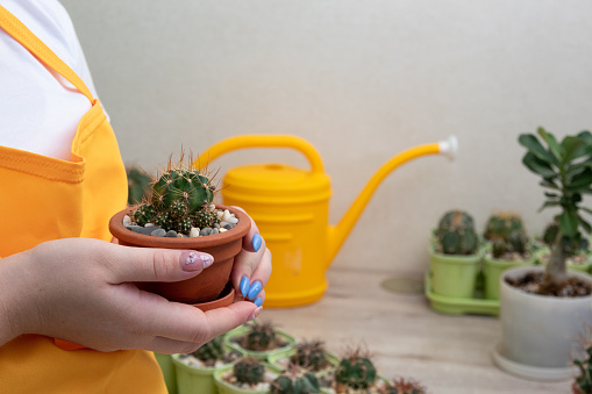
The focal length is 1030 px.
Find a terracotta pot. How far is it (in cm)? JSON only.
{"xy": [201, 244], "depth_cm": 68.1}
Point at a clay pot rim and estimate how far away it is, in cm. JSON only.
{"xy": [179, 242], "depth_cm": 67.6}
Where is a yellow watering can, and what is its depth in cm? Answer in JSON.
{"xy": [298, 209], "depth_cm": 131.3}
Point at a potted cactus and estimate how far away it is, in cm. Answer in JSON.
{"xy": [186, 229], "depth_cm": 70.4}
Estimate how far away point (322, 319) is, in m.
1.296
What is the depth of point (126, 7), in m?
1.449
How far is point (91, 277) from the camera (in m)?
0.649
